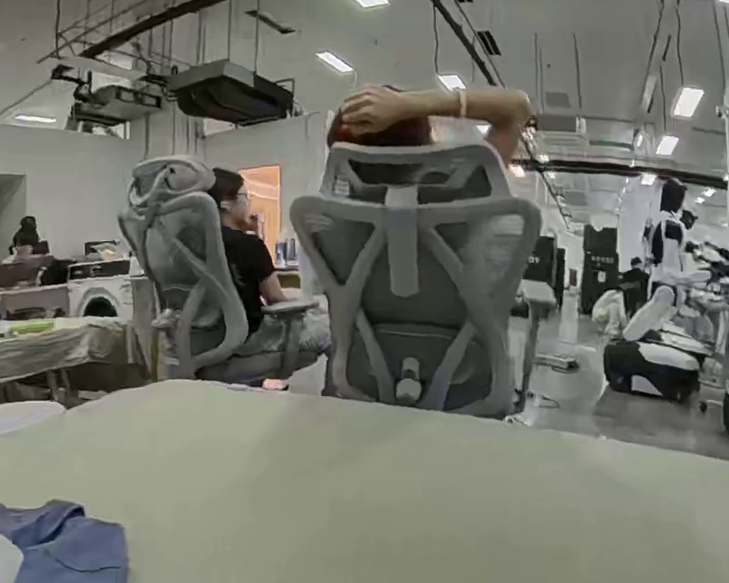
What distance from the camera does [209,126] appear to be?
7.735 meters

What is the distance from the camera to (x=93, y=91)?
21.210ft

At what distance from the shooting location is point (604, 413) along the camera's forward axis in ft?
9.302

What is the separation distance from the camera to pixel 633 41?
6277 mm

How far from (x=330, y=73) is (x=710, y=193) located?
18.274 feet

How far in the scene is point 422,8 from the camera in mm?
6611

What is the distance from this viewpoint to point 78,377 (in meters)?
2.018

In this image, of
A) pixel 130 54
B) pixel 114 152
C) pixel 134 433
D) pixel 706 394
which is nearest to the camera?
pixel 134 433

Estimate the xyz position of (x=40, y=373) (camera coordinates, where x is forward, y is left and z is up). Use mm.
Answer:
(1696, 1236, -245)

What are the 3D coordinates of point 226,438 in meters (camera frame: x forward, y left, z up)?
(0.830, 0.236, -0.245)

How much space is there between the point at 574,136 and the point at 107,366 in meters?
7.405

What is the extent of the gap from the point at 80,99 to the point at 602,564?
7.983m

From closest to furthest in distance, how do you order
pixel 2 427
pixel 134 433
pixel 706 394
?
pixel 134 433
pixel 2 427
pixel 706 394

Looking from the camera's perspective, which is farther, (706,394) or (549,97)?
(549,97)

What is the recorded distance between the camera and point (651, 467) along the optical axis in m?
0.740

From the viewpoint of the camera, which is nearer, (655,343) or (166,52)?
(655,343)

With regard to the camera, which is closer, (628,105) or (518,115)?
(518,115)

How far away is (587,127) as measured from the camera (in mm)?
7321

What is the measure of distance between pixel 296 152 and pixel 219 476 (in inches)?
276.60

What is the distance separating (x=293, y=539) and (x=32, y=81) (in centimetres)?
795.0

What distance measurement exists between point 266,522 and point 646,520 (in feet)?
1.590

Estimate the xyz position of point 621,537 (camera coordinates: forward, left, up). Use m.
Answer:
(0.512, -0.313, -0.268)

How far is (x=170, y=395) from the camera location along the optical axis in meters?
1.117
